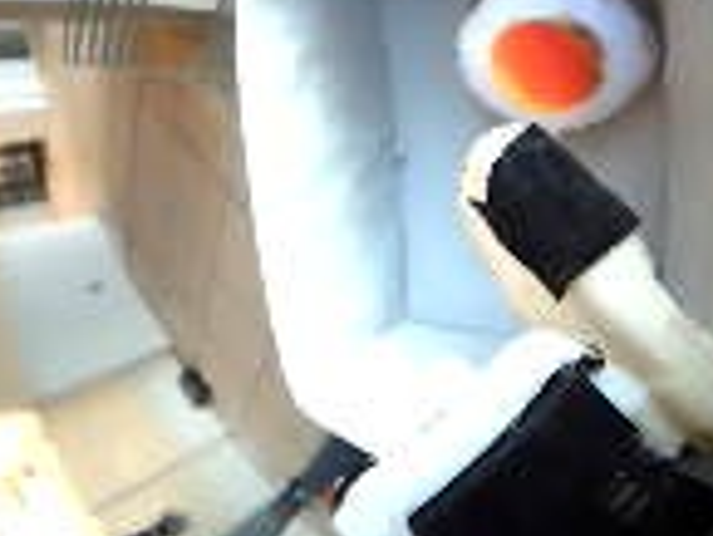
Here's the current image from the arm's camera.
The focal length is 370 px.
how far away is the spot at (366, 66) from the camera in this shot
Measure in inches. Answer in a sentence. The distance between the lens and the spot at (366, 66) is 10.6 in.
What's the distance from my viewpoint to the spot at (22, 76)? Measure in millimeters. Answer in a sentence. The spot at (22, 76) appears at a camera distance of 3272 mm.
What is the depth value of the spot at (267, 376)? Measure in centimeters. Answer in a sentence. In this image, the depth of the spot at (267, 376) is roughly 223.5 cm.
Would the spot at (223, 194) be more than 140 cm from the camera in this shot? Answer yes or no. Yes.
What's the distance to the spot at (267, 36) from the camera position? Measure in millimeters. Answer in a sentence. In this image, the depth of the spot at (267, 36) is roughly 198 mm.
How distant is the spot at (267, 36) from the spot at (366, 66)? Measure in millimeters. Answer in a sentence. The distance of the spot at (366, 66) from the spot at (267, 36) is about 97 mm.
